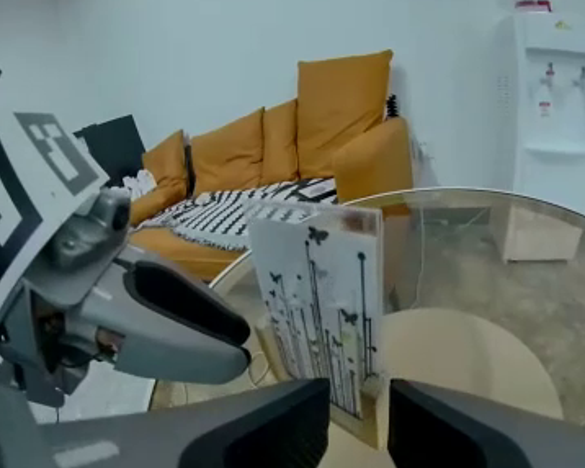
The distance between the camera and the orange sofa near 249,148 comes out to 111.0 cm.
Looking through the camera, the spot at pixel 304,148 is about 96.9 cm away.
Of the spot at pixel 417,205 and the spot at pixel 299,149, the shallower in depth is the spot at pixel 417,205.
